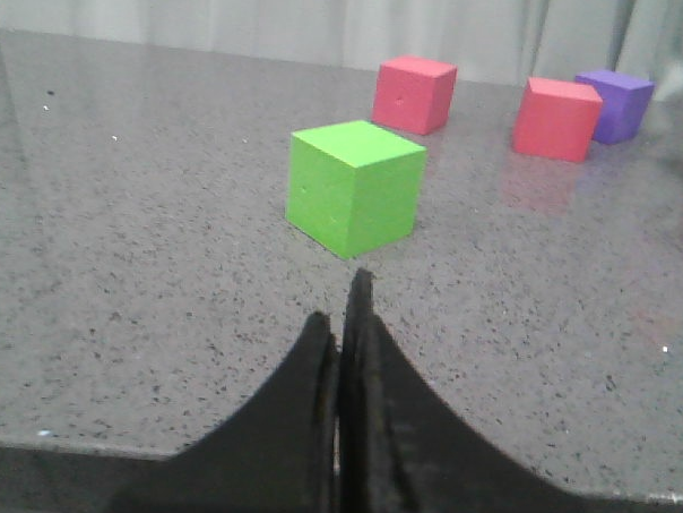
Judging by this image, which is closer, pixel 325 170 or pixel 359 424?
pixel 359 424

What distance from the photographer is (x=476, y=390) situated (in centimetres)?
24.9

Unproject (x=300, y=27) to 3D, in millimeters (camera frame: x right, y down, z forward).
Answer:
(-55, -306, 733)

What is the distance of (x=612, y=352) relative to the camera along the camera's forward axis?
0.281m

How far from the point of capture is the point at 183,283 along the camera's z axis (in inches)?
11.71

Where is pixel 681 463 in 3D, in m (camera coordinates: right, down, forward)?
(0.136, 0.082, 0.225)

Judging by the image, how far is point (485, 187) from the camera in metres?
0.445

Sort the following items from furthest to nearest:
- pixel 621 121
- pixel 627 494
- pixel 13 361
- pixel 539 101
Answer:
pixel 621 121
pixel 539 101
pixel 13 361
pixel 627 494

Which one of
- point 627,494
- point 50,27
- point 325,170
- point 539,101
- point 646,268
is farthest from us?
point 50,27

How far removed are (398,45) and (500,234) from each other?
45.4cm

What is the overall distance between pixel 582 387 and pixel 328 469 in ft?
0.671

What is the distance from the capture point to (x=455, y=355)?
0.879ft

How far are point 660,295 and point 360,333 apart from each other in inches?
11.41

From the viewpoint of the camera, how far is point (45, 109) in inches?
19.83

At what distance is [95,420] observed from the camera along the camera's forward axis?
0.218 m

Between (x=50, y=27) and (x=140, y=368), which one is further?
(x=50, y=27)

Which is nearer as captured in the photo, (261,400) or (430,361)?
(261,400)

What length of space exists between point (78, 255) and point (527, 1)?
0.637 meters

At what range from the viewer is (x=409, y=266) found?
13.06 inches

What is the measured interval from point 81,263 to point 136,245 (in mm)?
31

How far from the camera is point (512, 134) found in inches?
21.05

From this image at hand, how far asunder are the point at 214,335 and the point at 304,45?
580mm

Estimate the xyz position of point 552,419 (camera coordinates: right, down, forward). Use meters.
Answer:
(0.089, 0.069, 0.239)
